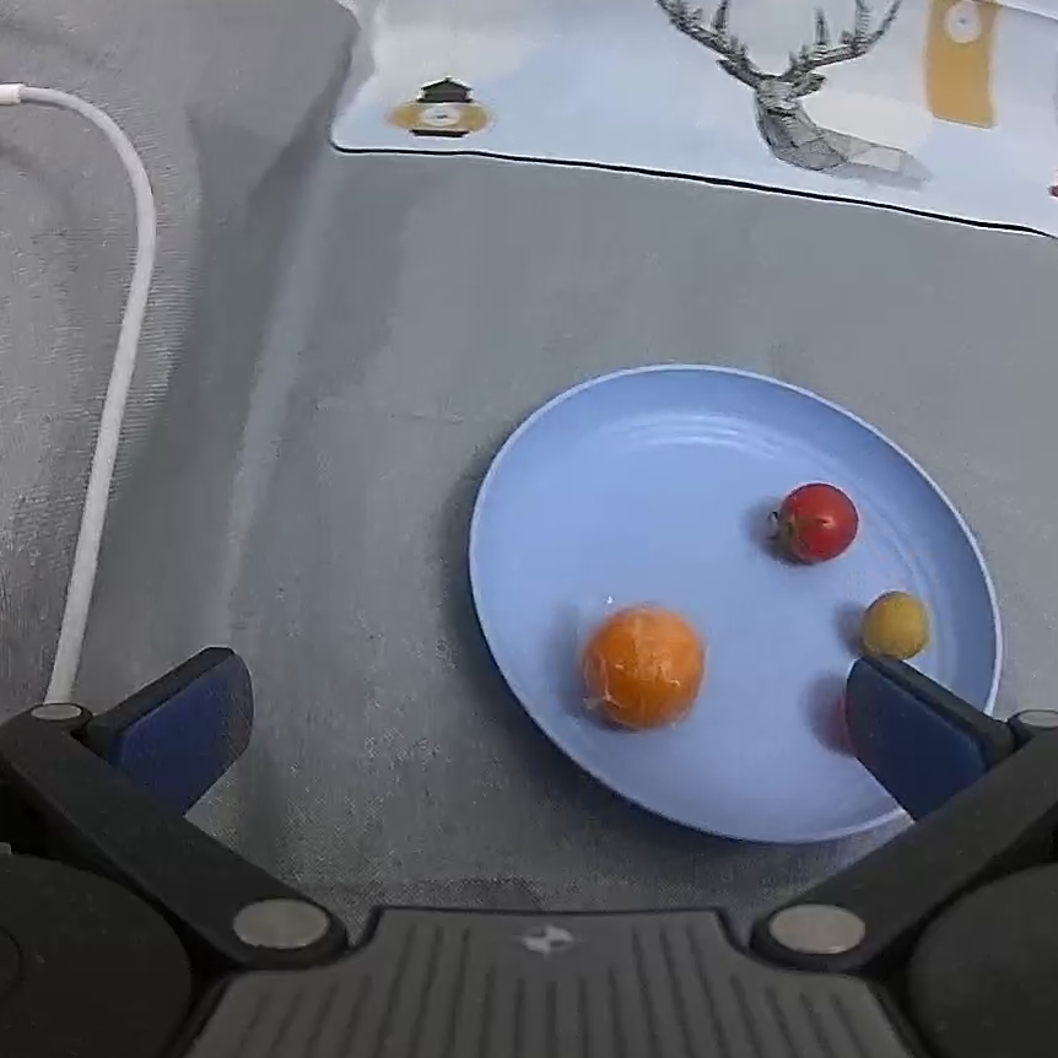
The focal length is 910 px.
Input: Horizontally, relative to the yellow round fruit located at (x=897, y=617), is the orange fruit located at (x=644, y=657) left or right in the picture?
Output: Left.
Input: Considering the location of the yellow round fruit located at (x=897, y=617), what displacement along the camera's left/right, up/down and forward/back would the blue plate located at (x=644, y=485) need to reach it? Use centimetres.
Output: 9.0cm right, 4.7cm down and 3.9cm back.
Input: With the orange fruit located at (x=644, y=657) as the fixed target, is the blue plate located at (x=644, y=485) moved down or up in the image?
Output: Down.
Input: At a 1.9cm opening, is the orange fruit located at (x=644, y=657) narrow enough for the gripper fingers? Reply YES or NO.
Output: NO.
